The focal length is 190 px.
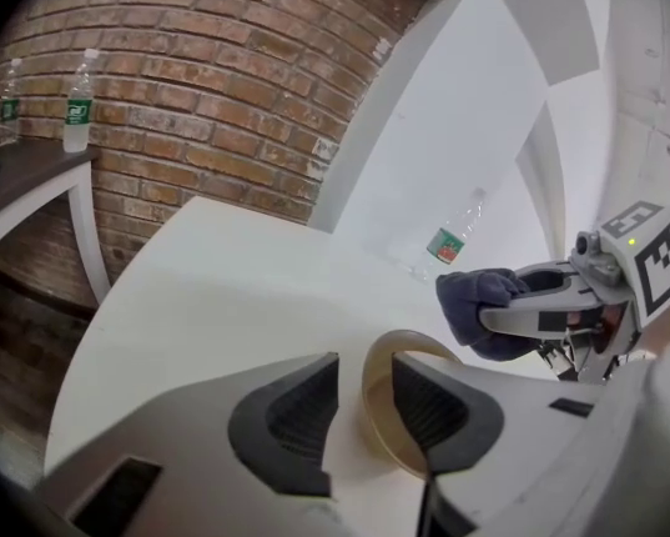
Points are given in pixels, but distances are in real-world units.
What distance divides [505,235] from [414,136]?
93.1 cm

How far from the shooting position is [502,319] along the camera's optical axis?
115 mm

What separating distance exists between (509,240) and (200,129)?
1.395m

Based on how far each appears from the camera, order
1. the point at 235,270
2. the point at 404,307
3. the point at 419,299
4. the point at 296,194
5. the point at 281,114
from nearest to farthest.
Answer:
1. the point at 235,270
2. the point at 404,307
3. the point at 419,299
4. the point at 281,114
5. the point at 296,194

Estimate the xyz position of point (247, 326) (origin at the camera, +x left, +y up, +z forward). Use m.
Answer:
(0.074, -0.049, 0.151)

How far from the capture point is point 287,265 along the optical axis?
9.44 inches

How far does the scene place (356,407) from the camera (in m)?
0.132

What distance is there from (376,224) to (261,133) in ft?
1.130

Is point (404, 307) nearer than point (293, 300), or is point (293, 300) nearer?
point (293, 300)

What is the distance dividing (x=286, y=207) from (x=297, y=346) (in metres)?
0.430

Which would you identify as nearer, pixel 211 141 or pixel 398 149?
pixel 398 149

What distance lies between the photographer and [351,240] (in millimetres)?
395

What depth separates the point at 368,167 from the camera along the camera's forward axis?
31.3 centimetres

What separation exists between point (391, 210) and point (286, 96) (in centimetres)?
35.7

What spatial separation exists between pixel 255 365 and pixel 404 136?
1.309 feet

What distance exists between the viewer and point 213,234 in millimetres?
219

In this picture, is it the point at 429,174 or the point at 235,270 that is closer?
the point at 235,270

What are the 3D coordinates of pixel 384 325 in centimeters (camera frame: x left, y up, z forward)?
(-6.3, -7.3, 22.8)

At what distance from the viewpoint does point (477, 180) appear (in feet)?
1.239

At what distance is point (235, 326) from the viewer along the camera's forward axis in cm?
14.5

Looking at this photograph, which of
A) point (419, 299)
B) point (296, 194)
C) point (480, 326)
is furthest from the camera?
point (296, 194)

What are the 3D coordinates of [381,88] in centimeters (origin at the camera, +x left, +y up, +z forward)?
(-9.1, 39.6, 30.4)

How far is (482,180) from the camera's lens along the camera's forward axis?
38.1cm
